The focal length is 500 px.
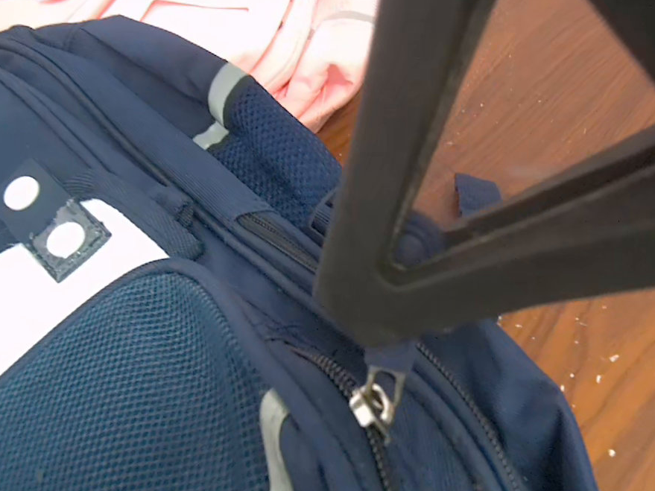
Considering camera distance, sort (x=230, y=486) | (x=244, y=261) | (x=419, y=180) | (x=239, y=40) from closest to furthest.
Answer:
(x=419, y=180)
(x=230, y=486)
(x=244, y=261)
(x=239, y=40)

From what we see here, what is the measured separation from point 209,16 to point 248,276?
0.20m

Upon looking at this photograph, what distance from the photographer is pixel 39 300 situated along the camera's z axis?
0.17 metres

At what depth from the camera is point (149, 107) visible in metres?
0.22

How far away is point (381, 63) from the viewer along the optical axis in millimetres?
66

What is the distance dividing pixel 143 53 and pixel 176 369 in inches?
6.68

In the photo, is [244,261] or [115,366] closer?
[115,366]

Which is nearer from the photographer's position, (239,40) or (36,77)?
(36,77)

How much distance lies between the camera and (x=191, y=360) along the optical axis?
0.14 meters

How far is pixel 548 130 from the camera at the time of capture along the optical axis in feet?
1.02

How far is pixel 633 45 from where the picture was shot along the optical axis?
0.152ft

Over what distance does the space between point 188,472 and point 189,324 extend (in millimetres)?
38

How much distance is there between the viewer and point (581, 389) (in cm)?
20.6

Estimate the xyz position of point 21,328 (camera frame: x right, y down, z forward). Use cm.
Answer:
(-9.2, 2.5, 16.4)

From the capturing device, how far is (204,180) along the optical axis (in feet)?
0.63

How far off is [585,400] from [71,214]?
0.21 metres

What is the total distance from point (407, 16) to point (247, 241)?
0.395 feet

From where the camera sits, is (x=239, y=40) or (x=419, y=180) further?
(x=239, y=40)

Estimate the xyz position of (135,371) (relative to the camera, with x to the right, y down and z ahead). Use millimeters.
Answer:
(-51, 33, 141)

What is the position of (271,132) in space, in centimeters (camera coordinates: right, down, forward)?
(-2.3, -4.5, 22.6)

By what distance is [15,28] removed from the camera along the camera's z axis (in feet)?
0.87

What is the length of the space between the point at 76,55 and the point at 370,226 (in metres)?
0.22

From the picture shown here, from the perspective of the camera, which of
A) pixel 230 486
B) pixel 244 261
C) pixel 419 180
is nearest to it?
pixel 419 180
